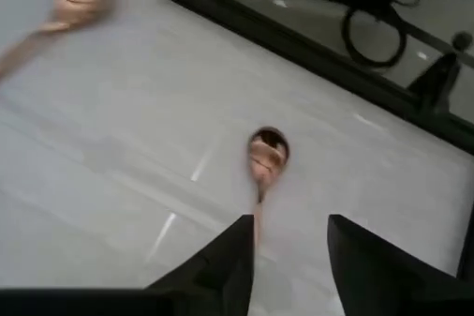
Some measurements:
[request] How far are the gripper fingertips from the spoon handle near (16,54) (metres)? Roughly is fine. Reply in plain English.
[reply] The separation between the fingertips and the spoon handle near (16,54) measures 0.28 metres.
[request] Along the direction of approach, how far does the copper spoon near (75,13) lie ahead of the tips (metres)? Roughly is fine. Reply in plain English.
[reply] Measured along the approach axis, the fingertips are short of the copper spoon near (75,13) by 0.19 metres.
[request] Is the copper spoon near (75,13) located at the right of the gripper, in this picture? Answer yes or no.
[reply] No.
